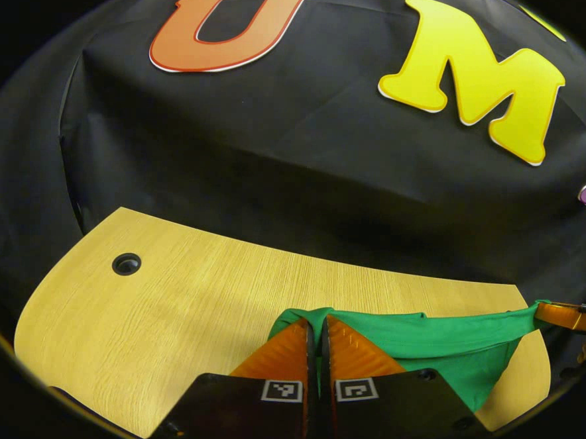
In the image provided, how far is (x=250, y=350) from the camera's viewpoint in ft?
0.70

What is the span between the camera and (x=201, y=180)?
326 millimetres

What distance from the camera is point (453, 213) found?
29.3 centimetres

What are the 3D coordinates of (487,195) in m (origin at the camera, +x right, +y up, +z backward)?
(0.340, 0.051, -0.256)

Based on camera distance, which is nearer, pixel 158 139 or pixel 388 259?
pixel 158 139

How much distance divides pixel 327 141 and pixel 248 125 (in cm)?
11.1

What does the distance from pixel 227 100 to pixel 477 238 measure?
53.1 centimetres

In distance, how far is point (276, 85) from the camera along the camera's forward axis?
0.723ft

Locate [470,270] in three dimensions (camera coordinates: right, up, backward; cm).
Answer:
(42.6, -14.4, -37.0)

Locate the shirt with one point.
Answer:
[433,341]

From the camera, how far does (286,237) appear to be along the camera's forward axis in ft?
1.22

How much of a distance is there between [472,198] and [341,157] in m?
0.25

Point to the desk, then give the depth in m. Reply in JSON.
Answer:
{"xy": [181, 312], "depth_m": 0.239}

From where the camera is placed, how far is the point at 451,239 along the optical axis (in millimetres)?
324

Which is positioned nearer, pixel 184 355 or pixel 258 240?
pixel 184 355

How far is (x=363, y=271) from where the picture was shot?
13.95 inches

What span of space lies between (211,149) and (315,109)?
0.541ft

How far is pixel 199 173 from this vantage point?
318 mm

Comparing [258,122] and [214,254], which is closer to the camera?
[258,122]
